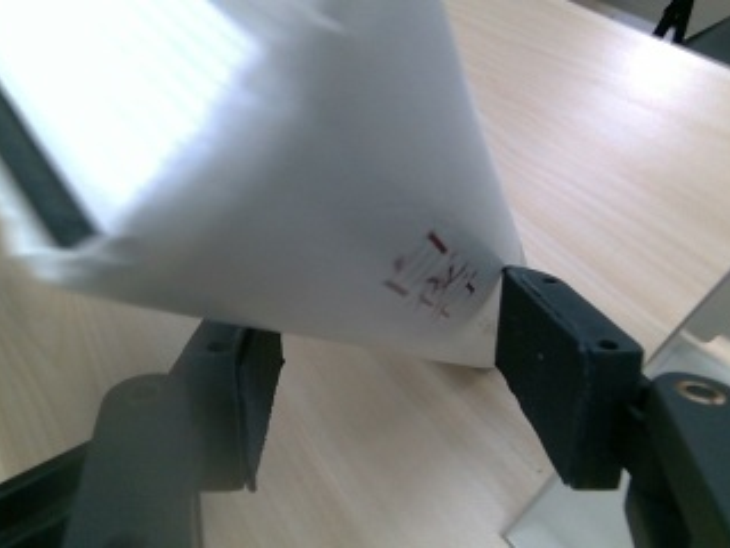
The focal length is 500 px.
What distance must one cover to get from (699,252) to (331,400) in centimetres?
22.0

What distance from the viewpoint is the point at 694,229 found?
0.291m

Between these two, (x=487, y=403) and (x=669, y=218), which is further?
(x=669, y=218)

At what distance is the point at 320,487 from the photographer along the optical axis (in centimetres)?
19.1

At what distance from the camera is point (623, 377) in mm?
74

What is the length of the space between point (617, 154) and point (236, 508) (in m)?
0.312

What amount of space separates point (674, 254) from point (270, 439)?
23.5 cm

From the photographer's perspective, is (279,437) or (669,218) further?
(669,218)

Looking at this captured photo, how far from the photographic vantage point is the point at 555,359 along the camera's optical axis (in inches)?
3.28

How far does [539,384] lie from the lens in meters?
0.089

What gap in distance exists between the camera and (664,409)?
2.61 inches

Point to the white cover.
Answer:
[299, 206]

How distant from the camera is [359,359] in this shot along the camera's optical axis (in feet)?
0.750

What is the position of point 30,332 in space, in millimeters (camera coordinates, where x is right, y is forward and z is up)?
(-160, 231, -28)

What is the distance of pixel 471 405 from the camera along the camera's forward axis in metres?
0.215

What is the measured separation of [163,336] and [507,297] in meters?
0.182

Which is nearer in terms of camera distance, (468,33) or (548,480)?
(548,480)

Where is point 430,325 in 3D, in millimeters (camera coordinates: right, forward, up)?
(13, 103, -11)
